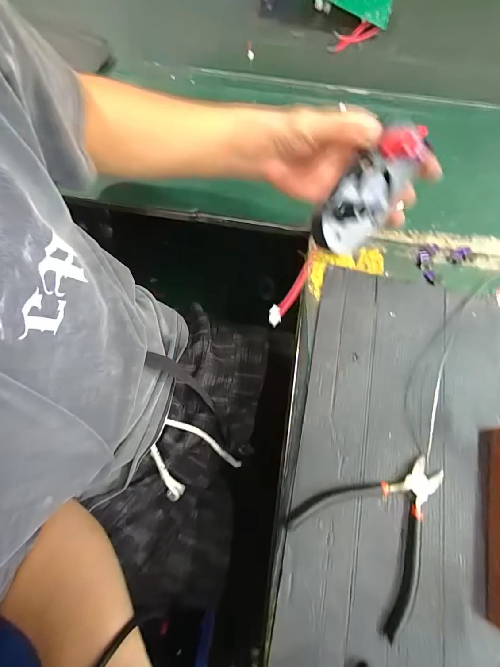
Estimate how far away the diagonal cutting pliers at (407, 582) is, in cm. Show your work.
Edge pixels: (292, 509), (400, 627)
Real size across the line of sight ≈ 15.1 cm
Apparent size = √((400 − 292)² + (627 − 509)²) = 160 px
Focal length ≈ 330 px
Distance from the camera = focal length × real size / apparent size = 330 × 15.1 / 160 = 31.1 cm
